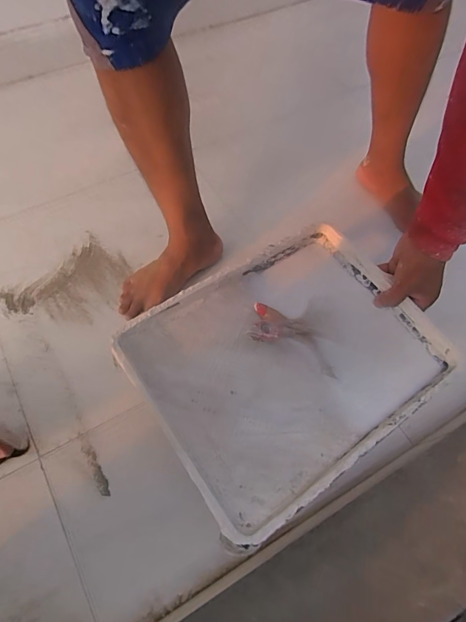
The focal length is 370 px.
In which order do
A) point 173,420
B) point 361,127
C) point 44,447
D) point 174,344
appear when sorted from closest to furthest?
point 173,420
point 174,344
point 44,447
point 361,127

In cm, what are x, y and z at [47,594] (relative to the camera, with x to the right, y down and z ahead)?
(-23.8, 36.5, 44.9)

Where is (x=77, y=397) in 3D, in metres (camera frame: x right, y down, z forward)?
(-0.252, 0.141, 0.582)

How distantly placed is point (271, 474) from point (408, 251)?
31.8cm

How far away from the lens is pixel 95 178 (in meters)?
0.828

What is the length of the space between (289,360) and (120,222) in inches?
19.16

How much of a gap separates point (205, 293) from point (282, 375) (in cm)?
14.7

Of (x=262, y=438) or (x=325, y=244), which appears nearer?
(x=262, y=438)

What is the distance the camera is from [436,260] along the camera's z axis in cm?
46.2

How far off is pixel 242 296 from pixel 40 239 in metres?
0.477

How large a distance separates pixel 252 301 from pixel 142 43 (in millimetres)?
333

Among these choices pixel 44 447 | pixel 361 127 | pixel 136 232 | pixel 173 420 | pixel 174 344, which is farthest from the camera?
pixel 361 127

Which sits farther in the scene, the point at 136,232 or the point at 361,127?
the point at 361,127

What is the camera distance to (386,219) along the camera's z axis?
813 mm

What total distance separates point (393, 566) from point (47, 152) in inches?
39.80

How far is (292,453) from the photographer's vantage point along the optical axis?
0.405 m

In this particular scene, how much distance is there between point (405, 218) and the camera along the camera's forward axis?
2.603 feet

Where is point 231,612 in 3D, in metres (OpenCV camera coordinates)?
(-0.002, 0.321, 0.374)

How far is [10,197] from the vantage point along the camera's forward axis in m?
0.800

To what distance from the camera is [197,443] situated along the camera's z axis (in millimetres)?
399

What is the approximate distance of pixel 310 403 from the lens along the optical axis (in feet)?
1.448

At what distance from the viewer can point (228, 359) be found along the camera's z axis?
457 millimetres

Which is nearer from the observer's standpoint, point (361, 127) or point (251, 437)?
point (251, 437)
